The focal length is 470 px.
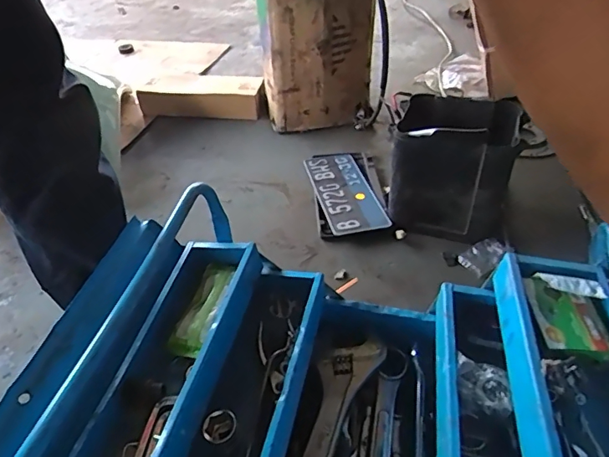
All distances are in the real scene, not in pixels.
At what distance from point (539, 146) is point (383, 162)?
1.084ft

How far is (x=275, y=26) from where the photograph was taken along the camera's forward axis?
3.440 feet

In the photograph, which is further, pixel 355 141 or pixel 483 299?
pixel 355 141

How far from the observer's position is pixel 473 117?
87.0cm

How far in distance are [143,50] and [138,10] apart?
0.58 metres

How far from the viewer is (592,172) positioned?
219mm

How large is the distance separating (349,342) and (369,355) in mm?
34

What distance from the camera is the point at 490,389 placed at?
0.50m

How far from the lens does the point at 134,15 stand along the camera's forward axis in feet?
7.01

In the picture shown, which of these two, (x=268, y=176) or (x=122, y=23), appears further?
(x=122, y=23)

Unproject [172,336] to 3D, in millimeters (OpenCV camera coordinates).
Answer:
(-158, 130, 555)

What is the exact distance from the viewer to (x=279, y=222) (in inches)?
37.38

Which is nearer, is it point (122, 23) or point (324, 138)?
point (324, 138)

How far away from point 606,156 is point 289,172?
2.881 ft

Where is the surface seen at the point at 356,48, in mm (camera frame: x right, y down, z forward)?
(126, -438, 1157)

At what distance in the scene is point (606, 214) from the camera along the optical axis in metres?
0.23

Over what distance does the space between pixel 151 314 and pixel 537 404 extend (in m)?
0.40

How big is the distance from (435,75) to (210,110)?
0.66 meters

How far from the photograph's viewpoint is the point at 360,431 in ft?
1.91

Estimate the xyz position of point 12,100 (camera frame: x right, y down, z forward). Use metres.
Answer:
(-0.281, -0.124, 0.435)

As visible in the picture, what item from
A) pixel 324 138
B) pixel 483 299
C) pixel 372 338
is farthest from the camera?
pixel 324 138

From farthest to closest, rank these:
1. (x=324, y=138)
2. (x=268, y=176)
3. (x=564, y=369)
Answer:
1. (x=324, y=138)
2. (x=268, y=176)
3. (x=564, y=369)

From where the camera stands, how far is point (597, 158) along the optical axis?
0.698 ft
